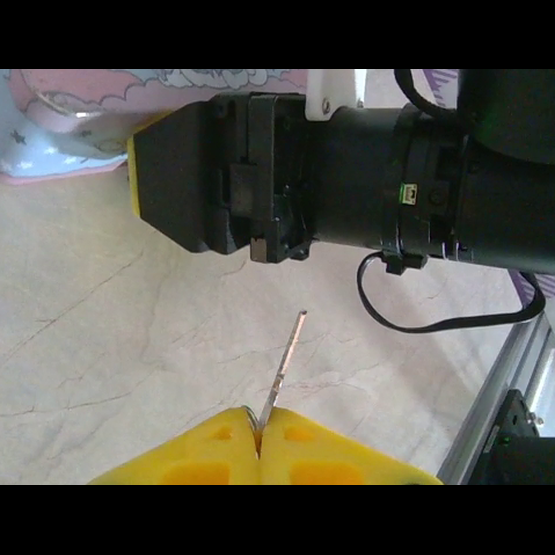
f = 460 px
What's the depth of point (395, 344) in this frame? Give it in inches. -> 15.7 inches.
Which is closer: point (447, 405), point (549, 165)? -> Point (549, 165).
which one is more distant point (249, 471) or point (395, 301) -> Point (395, 301).
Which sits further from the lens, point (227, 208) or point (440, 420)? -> Point (440, 420).
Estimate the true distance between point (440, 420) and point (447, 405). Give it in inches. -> 0.8 inches.
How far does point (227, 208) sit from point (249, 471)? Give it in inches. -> 4.9 inches.
